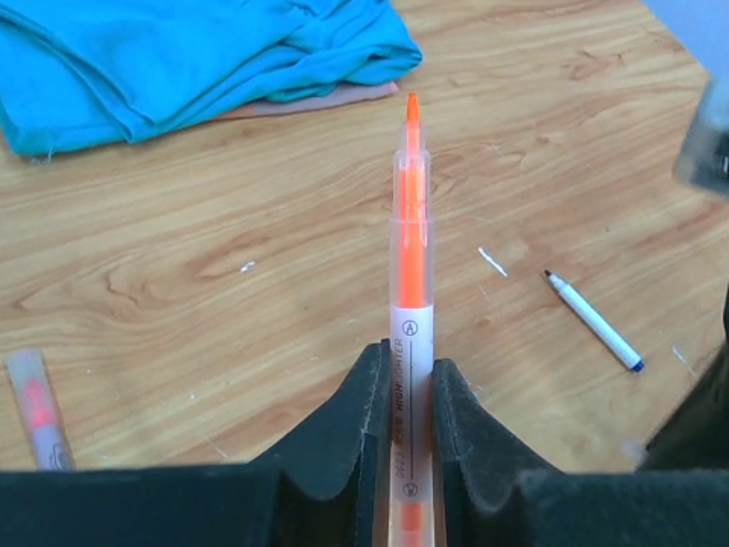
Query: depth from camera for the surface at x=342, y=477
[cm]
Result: Looks like 7.6 centimeters.
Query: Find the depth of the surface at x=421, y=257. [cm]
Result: 12.8 centimeters, roughly.
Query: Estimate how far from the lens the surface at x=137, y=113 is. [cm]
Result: 34.7 centimeters, roughly.
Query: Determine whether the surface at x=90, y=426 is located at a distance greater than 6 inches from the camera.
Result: Yes.
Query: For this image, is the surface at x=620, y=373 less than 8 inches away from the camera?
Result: No.
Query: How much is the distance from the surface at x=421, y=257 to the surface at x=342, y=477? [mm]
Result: ~62 millimeters
